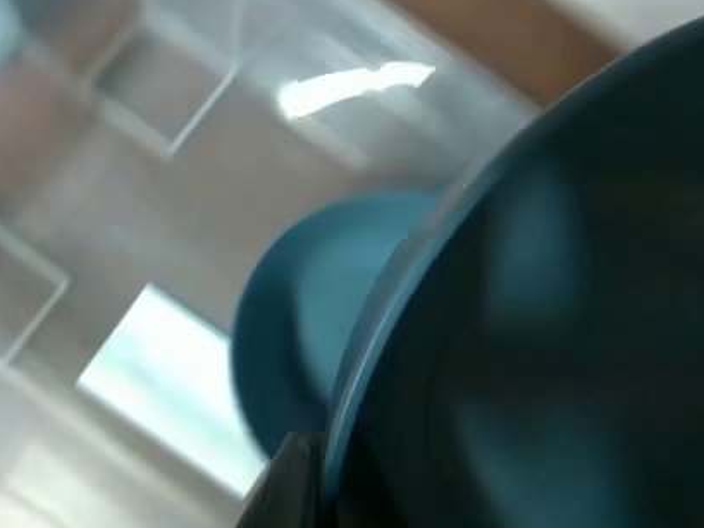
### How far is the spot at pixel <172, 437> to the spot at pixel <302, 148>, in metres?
Close to 0.200 m.

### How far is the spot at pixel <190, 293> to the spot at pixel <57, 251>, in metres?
Close to 0.087 m.

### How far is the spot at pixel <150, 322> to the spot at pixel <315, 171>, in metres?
Close to 0.143 m.

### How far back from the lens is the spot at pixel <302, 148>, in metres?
I'd say 0.368 m.

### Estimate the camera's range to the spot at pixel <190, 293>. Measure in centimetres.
It's 34.7 cm away.

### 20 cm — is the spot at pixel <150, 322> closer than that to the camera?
No.

